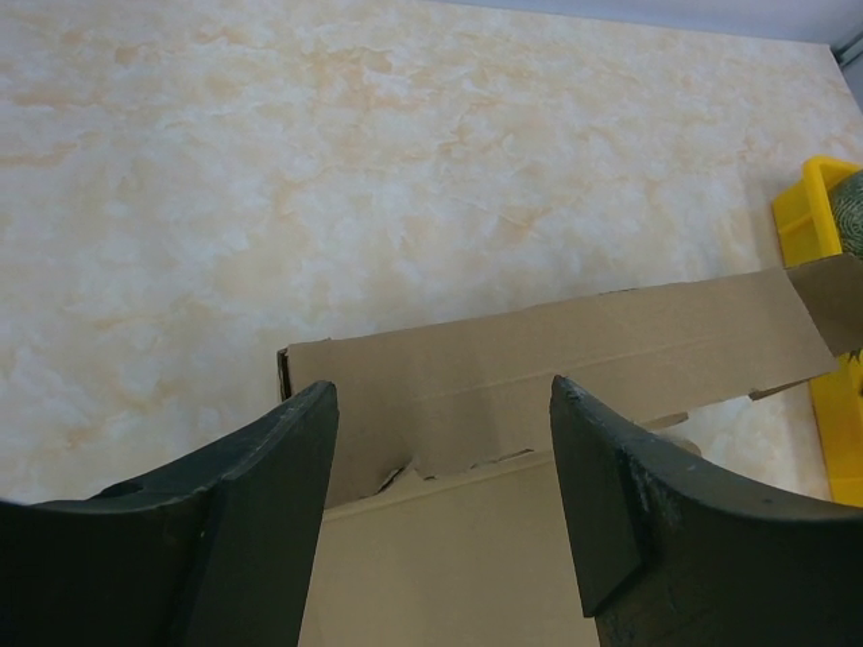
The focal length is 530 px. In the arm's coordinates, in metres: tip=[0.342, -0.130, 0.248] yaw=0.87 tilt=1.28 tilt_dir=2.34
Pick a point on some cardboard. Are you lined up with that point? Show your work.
Cardboard: at (448, 398)
Spot straight below the gripper: (405, 424)
Offset right in the picture ≈ 0.017 m
Offset up in the picture ≈ 0.011 m
Picture right, in the arm's axes = (cos(yaw), sin(yaw)) = (cos(0.87), sin(0.87)) = (0.645, 0.764)
Picture up, in the arm's axes = (-sin(yaw), cos(yaw)) = (-0.764, 0.645)
Move = offset right × picture right + offset up × picture up = 0.017 × (0.645, 0.764) + 0.011 × (-0.764, 0.645) = (0.003, 0.020) m
New position = tip + move = (0.342, -0.130) + (0.003, 0.020) = (0.345, -0.110) m
Length of the move = √(0.003² + 0.020²) = 0.02022 m
Lined up (within 0.02 m)? 0.02022 ≥ 0.02, so no
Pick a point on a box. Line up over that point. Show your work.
Box: at (445, 549)
Spot straight below the gripper: (405, 424)
Offset right in the picture ≈ 0.071 m
Offset up in the picture ≈ -0.044 m
Picture right, in the arm's axes = (cos(yaw), sin(yaw)) = (cos(0.87), sin(0.87)) = (0.645, 0.764)
Picture up, in the arm's axes = (-sin(yaw), cos(yaw)) = (-0.764, 0.645)
Move = offset right × picture right + offset up × picture up = 0.071 × (0.645, 0.764) + (-0.044) × (-0.764, 0.645) = (0.079, 0.026) m
New position = tip + move = (0.342, -0.130) + (0.079, 0.026) = (0.421, -0.104) m
Length of the move = √(0.079² + 0.026²) = 0.083 m
Lined up already (within 0.02 m)? 0.083 ≥ 0.02, so no
